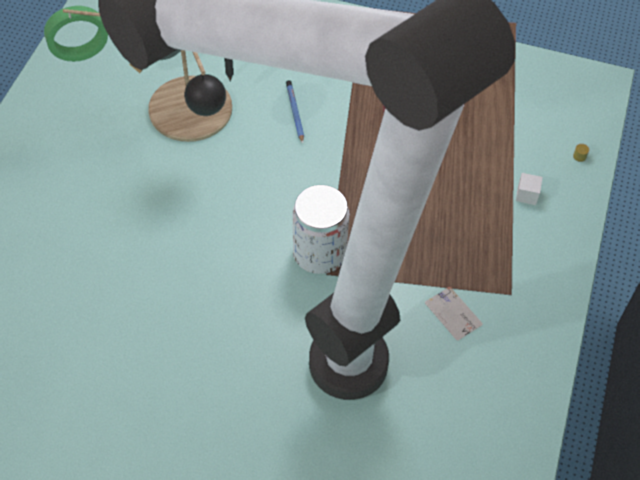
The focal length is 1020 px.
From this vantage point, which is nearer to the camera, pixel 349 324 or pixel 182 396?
pixel 349 324

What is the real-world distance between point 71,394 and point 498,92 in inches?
37.37

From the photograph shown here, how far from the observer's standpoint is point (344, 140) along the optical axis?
1847 mm

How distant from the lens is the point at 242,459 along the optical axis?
150.8 cm

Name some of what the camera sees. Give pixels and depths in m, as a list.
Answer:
- marker (295, 110): 1.869 m
- jar (320, 229): 1.581 m

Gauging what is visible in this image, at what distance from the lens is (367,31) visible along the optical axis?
95.7cm

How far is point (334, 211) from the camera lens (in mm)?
1595

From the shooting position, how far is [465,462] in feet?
4.96

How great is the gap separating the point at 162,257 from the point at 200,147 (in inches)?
9.44

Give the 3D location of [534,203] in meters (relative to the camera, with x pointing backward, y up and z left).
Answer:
(-1.772, 0.063, -0.372)

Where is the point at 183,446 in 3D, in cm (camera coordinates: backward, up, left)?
(-151.8, -30.7, 20.3)

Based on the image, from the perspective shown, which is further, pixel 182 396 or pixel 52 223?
pixel 52 223

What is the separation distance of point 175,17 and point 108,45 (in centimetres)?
89.8

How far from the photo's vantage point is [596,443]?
249.3cm

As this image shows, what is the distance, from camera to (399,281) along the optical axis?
168.3 cm

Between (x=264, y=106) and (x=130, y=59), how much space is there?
70.8 centimetres

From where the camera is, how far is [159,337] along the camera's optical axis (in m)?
1.62

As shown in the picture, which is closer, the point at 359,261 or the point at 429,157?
the point at 429,157
